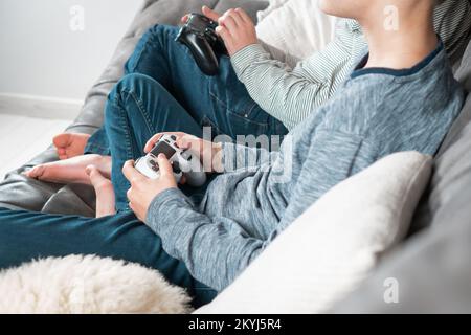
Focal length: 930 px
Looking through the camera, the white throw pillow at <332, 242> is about 1.2 metres away.
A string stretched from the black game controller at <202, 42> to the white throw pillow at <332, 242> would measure 0.9 metres.
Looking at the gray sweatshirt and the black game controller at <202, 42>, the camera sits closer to the gray sweatshirt.
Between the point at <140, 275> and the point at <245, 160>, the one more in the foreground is the point at <140, 275>.
